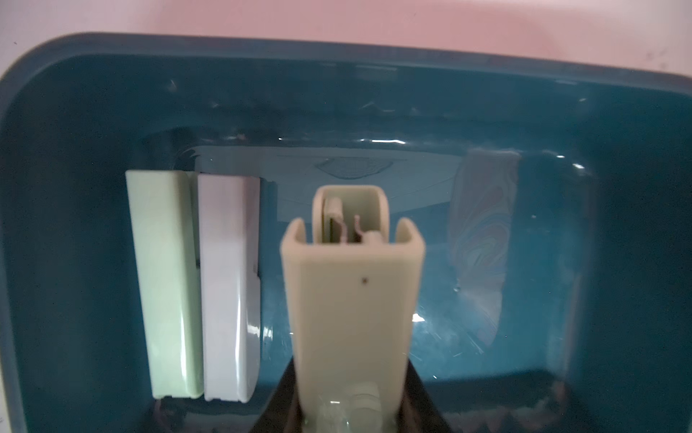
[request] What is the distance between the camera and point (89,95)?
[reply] About 10.4 cm
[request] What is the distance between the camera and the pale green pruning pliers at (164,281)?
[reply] About 13.9 cm
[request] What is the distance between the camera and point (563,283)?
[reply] About 19.1 cm
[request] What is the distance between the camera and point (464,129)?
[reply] About 16.8 cm
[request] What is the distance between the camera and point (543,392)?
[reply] About 20.2 cm
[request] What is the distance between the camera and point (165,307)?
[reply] About 14.1 cm
